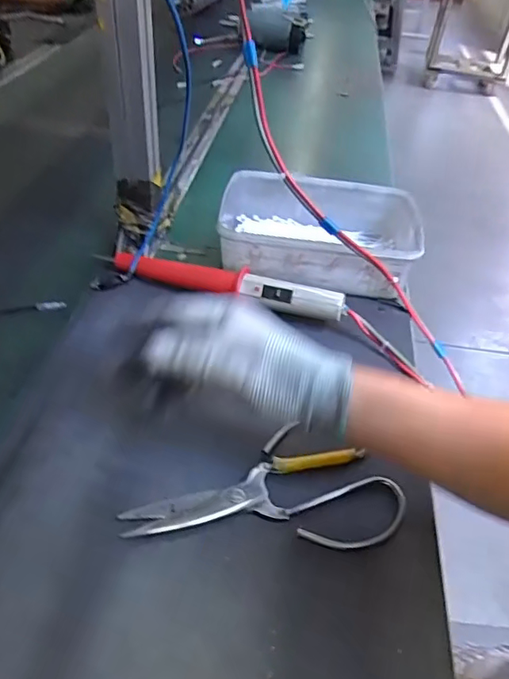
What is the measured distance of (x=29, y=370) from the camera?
484 millimetres

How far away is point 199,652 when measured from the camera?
1.085 feet

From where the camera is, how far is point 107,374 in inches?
18.47

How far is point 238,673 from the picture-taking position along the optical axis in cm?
32.3

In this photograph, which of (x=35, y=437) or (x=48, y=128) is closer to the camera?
(x=35, y=437)

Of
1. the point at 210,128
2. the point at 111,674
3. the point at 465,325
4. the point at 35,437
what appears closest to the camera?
the point at 111,674

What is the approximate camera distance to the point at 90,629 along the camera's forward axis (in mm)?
331

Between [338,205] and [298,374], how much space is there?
397 mm

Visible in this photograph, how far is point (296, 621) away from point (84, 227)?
553mm

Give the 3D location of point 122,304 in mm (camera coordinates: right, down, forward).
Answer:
(-132, -35, 543)

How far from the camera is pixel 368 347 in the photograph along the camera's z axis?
546mm

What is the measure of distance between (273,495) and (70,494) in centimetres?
15.0

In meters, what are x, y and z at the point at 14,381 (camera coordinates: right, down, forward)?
(-0.209, 0.036, 0.474)

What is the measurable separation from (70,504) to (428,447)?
0.255 metres

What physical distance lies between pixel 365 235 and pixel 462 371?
3.319ft

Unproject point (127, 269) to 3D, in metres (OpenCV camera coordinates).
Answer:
(-0.138, -0.076, 0.593)

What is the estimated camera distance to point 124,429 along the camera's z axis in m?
0.441

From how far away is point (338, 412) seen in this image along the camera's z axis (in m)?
0.354

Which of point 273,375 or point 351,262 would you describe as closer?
point 273,375

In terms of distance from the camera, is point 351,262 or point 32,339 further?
point 351,262

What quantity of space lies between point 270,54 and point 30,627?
4.801ft

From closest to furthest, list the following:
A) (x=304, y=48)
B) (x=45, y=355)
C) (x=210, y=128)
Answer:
(x=45, y=355), (x=210, y=128), (x=304, y=48)

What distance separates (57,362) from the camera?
0.487 metres
